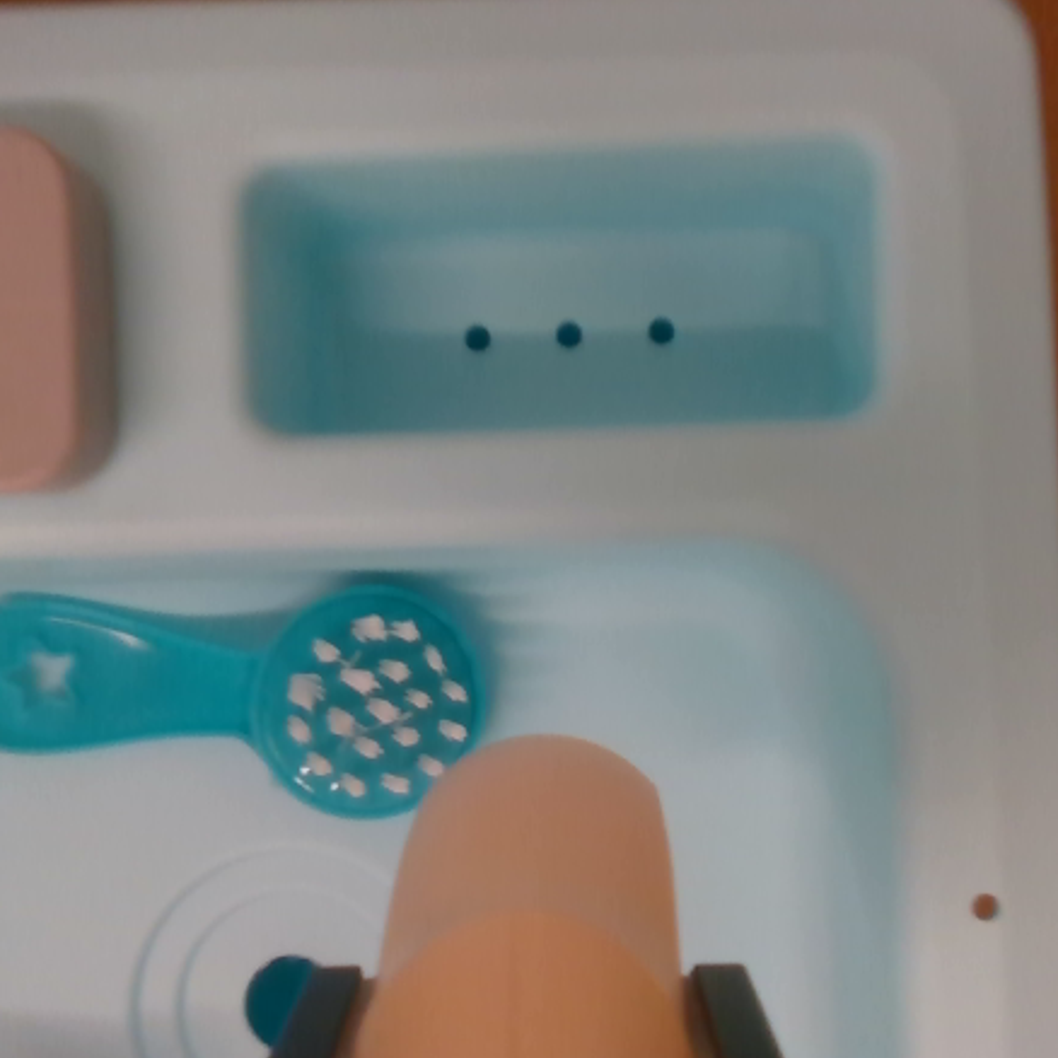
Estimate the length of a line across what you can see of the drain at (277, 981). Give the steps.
True size ≈ 1.6 cm
Endpoints: (253, 1032), (291, 954)
Apparent size = √((291 − 253)² + (1032 − 954)²) = 87 px
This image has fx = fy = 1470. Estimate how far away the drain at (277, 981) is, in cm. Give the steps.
Distance = focal length × true size ÷ apparent size = 1470 × 1.6 ÷ 87 = 27.0 cm
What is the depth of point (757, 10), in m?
0.214
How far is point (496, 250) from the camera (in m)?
0.253
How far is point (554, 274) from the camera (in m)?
0.254
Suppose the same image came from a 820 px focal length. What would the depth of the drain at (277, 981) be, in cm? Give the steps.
Distance = focal length × true size ÷ apparent size = 820 × 1.6 ÷ 87 = 15.1 cm
